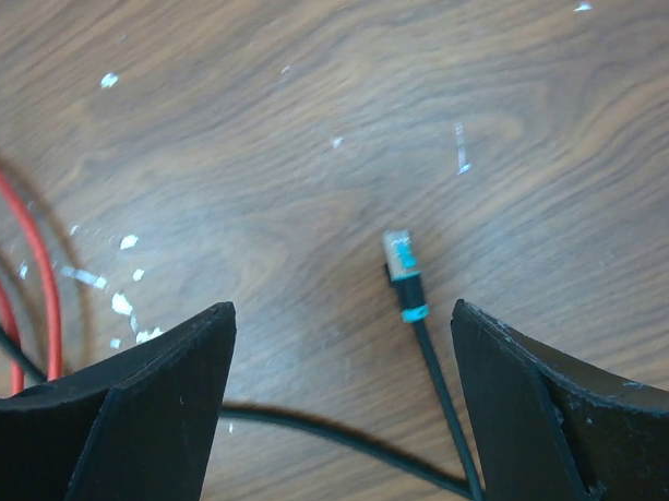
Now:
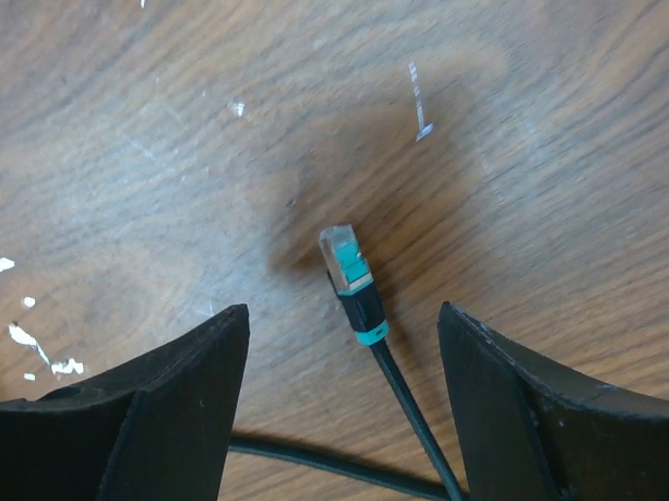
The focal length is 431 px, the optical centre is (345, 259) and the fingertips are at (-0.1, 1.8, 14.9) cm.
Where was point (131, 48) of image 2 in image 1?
[271, 95]
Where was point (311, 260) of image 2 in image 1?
[372, 256]
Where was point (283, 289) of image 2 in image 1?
[346, 279]
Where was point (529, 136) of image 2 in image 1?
[536, 178]
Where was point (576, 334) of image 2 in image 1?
[573, 335]
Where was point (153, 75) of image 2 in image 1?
[281, 114]
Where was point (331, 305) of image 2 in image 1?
[383, 296]
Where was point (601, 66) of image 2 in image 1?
[583, 136]
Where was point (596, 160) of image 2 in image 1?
[581, 199]
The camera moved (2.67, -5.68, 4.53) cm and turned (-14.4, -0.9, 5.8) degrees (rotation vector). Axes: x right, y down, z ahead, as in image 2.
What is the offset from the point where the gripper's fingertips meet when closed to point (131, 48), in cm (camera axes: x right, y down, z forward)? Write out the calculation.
Same point in image 1: (271, 95)
Lens distortion: small
With the camera's turn undone = (271, 95) rotated by (14.4, 0.9, -5.8) degrees = (244, -35)
Shift in x = 244 - 131 = 113 px
Pixels from centre = 244 - 345 = -101 px
Depth = (focal length * move right - pixels from centre * move ahead) / shift = (431 * 2.67 - (-101) * 4.53) / 113 = (1150.77 - (-457.53)) / 113 = 1608.3 / 113 = 14.2 cm
Right of the camera: about -7.2 cm
Down from the camera: about -7.1 cm
Offset = (right, down, depth) - fingertips = (-7.2, -7.1, 14.2) - (-0.1, 1.8, 14.9) = (-7.1, -8.9, -0.7) cm
Between the fingers? no
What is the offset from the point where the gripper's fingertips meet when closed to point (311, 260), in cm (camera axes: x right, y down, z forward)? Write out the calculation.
Same point in image 1: (372, 256)
Lens distortion: small
With the camera's turn undone = (372, 256) rotated by (14.4, 0.9, -5.8) degrees = (374, 142)
Shift in y = 142 - 260 = -118 px
Pixels from centre = 142 - 259 = -117 px
Depth = (focal length * move down - pixels from centre * move ahead) / shift = (431 * (-5.68) - (-117) * 4.53) / (-118) = (-2448.08 - (-530.01)) / (-118) = -1918.07 / (-118) = 16.3 cm
Right of the camera = (x - centre x) * depth / focal length = (311 - 345) * 16.3 / 431 = -1.3 cm
Down from the camera = (y - centre y) * depth / focal length = (260 - 259) * 16.3 / 431 = 0.0 cm
Offset = (right, down, depth) - fingertips = (-1.3, 0.0, 16.3) - (-0.1, 1.8, 14.9) = (-1.2, -1.8, 1.4) cm
Between the fingers? no
